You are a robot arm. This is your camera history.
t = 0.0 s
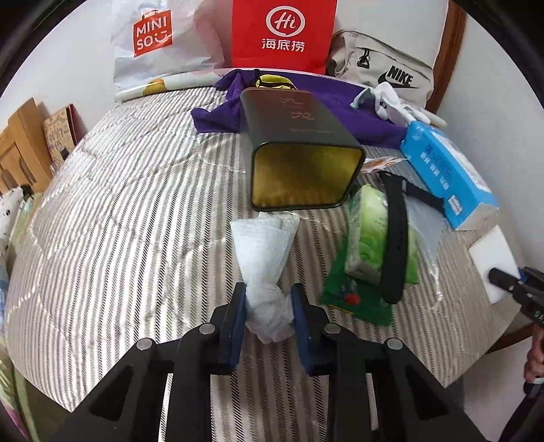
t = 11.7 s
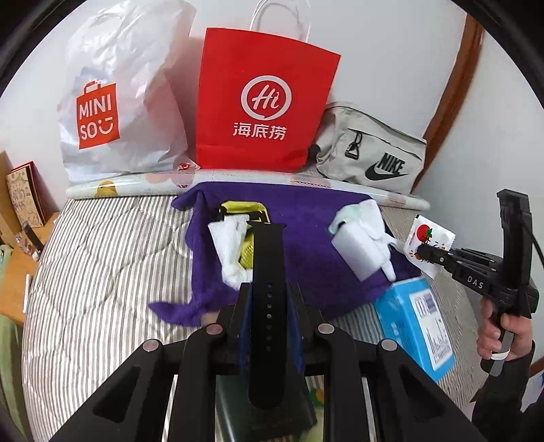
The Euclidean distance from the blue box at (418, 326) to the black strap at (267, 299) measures 22.3 cm.
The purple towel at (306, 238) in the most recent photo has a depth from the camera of 32.3 cm.
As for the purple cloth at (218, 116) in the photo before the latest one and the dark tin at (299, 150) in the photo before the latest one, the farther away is the purple cloth.
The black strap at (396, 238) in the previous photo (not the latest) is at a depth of 12.2 cm.
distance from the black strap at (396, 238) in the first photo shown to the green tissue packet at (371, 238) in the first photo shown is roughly 2.1 cm
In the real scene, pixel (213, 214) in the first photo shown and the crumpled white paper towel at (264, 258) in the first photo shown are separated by 6.3 cm, point to point.
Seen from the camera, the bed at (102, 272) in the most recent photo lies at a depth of 21.3 cm.
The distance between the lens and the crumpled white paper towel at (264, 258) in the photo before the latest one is 11.8 cm.
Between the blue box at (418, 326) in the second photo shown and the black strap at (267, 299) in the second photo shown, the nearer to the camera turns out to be the black strap.
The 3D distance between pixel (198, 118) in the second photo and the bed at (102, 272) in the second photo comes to 28.6 cm.
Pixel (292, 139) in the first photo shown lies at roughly 11.4 cm from the camera.
